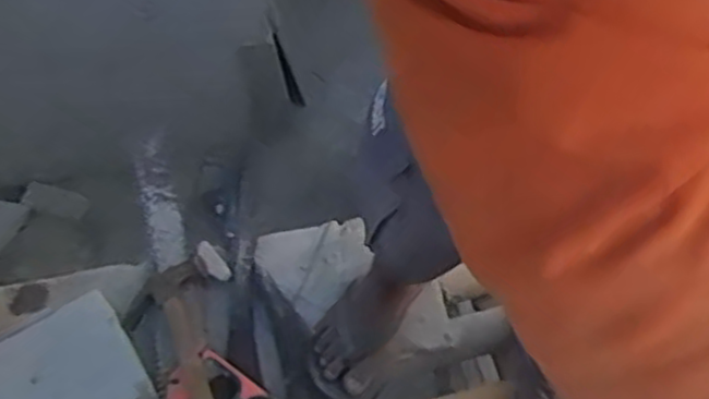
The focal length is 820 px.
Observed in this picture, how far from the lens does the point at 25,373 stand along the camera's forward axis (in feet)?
3.61

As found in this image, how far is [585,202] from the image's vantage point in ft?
0.62

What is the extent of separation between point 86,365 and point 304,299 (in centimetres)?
29.1

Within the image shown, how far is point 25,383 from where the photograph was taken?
3.577 ft

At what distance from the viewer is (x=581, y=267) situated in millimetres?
192

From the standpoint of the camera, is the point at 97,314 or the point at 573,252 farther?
the point at 97,314

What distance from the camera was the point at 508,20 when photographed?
17.8 cm

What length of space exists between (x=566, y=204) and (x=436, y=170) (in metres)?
0.04

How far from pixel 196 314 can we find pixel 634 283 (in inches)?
40.04

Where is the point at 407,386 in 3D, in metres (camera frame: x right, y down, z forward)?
(0.073, 0.254, 1.121)

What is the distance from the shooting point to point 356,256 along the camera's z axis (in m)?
1.21

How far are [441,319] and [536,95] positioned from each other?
1006mm

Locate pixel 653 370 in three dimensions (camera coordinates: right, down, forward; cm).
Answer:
(7.2, 4.1, 19.2)

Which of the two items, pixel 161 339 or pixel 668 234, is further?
pixel 161 339

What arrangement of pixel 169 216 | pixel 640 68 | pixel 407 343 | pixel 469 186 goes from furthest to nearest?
pixel 169 216 > pixel 407 343 > pixel 469 186 > pixel 640 68

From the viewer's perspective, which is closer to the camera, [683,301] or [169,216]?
[683,301]

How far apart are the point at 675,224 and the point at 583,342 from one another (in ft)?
0.12

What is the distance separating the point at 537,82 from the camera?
17.8cm

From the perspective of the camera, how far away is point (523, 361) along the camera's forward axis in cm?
115.2

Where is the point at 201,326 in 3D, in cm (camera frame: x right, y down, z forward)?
(-20.6, 17.2, 114.7)

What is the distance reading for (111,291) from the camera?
1.20m

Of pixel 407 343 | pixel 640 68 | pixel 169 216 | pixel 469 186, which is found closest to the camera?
pixel 640 68

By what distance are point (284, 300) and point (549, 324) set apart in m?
0.99
